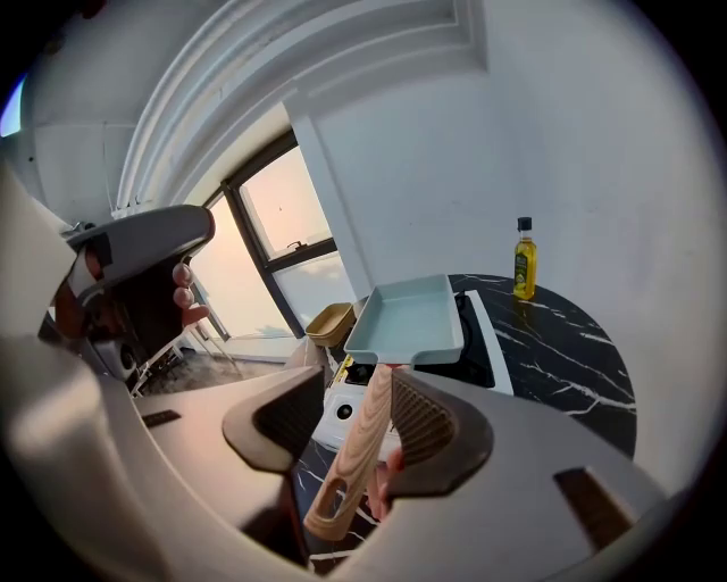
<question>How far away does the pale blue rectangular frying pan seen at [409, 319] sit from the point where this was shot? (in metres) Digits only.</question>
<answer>0.311</answer>
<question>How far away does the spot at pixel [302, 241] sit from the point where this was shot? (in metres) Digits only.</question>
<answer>1.322</answer>
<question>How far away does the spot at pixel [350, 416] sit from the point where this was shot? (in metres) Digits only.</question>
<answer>0.201</answer>
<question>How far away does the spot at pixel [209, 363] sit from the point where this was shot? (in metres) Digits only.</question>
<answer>2.091</answer>
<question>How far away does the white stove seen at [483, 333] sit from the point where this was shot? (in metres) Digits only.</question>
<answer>0.240</answer>
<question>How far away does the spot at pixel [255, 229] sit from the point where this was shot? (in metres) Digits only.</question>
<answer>1.354</answer>
